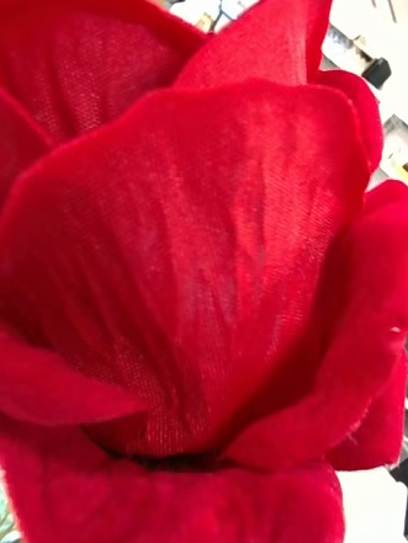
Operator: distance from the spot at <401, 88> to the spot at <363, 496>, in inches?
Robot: 192.2 inches
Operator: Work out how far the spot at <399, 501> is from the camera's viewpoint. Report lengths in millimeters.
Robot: 725 millimeters
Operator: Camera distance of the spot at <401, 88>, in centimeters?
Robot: 477.6 centimeters
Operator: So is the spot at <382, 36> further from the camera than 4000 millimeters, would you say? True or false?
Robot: True
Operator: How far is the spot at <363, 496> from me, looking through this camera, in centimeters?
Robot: 77.5 centimeters
